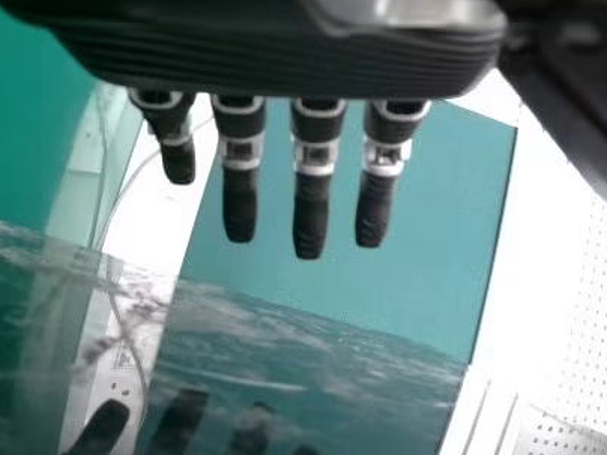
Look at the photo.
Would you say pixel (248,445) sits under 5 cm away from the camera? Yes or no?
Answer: no
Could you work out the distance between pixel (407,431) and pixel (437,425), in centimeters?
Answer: Around 1.6 cm, point to point.
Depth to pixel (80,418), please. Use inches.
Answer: Depth: 3.3 in.
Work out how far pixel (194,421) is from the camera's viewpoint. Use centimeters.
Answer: Depth: 9.9 cm.
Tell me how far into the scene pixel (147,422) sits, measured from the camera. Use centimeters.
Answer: About 9.1 cm.
